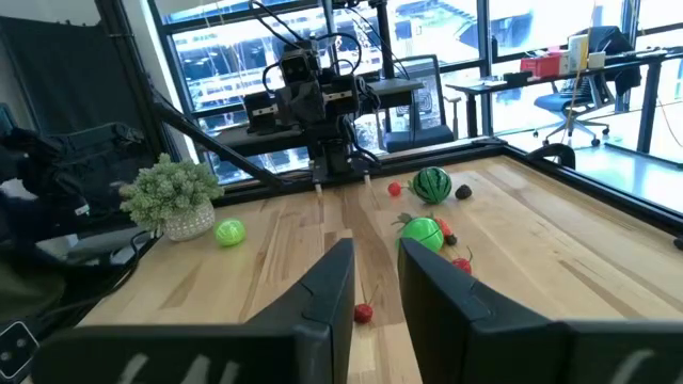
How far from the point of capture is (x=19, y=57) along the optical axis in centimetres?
224.9

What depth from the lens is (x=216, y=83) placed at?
140.33 inches

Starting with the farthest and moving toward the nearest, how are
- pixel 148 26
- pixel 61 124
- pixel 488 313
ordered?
pixel 148 26 > pixel 61 124 > pixel 488 313

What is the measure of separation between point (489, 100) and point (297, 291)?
3.827 m

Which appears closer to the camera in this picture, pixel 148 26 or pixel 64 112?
pixel 64 112

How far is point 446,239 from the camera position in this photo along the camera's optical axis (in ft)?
1.503

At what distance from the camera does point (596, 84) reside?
3033 mm

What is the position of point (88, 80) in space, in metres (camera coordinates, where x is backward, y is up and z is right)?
(-2.628, 0.871, -1.986)

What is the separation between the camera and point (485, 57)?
12.063 ft

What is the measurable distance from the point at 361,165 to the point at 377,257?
13.88 inches

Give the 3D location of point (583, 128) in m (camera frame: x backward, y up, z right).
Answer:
(-3.510, 0.668, 2.429)

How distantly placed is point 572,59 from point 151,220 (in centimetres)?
296.8

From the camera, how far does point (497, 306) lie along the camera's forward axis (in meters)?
0.063

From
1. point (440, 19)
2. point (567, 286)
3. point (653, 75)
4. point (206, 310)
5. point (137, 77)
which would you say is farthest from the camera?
point (440, 19)

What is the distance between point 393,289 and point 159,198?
0.420 metres

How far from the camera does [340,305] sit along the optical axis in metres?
0.069

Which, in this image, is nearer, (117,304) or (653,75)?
(117,304)

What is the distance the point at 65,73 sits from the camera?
2.491 metres

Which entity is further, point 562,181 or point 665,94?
point 665,94

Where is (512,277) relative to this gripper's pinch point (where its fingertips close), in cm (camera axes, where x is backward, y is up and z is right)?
(-24.8, -6.9, 16.2)

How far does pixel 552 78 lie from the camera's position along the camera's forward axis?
2524 millimetres

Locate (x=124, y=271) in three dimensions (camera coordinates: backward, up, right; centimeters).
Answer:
(-54.2, -12.3, -35.1)

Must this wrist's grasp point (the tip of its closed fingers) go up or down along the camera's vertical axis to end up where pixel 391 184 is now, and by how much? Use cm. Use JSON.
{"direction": "up", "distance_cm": 3.7}

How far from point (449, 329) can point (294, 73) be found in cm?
54.1

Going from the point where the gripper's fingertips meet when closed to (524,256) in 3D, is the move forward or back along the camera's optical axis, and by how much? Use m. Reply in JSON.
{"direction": "forward", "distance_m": 0.275}

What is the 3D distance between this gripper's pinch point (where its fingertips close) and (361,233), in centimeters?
42.3

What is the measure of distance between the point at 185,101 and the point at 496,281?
3.881 metres
